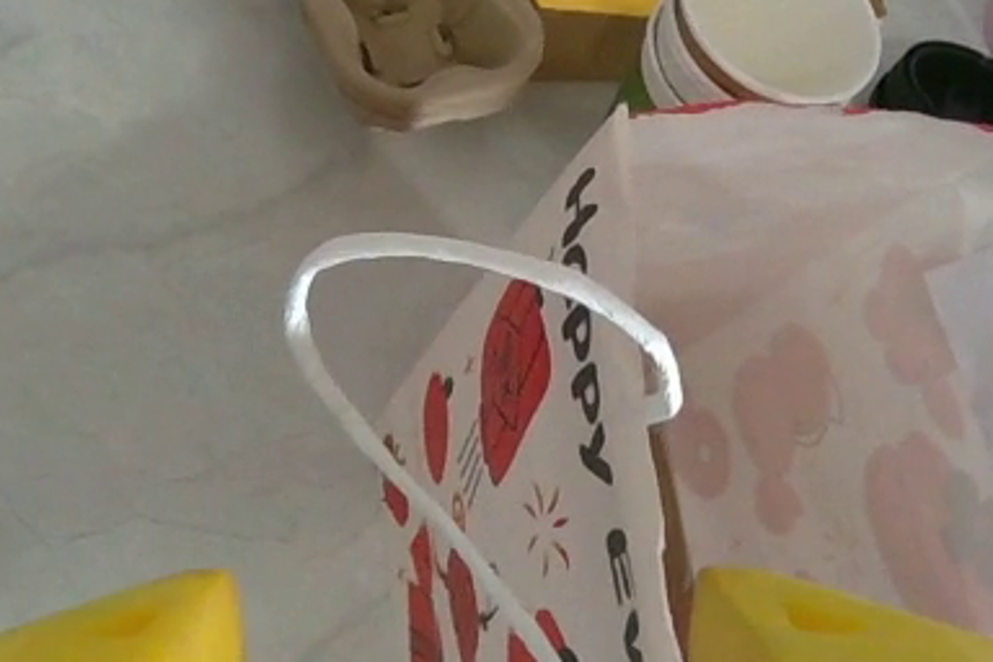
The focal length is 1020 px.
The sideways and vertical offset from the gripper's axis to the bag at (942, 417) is 13.2 centimetres to the right and 9.2 centimetres down.
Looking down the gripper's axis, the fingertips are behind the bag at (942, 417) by 15.9 centimetres.
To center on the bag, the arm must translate right.
